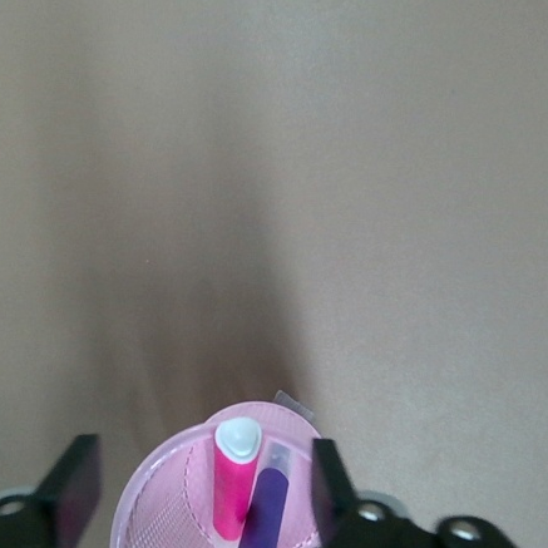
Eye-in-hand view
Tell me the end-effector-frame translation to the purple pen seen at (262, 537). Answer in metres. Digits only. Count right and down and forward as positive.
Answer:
(+0.020, +0.041, +0.017)
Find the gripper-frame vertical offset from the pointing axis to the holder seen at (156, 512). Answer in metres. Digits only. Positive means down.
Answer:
+0.030
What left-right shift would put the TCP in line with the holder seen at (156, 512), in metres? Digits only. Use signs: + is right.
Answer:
-0.021
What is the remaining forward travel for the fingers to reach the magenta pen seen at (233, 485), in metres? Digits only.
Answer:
0.006
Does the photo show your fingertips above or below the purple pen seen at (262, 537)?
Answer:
Above.
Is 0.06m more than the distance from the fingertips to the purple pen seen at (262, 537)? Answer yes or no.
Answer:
Yes.
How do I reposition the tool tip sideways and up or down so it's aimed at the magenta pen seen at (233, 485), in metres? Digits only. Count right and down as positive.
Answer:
(+0.009, +0.013)
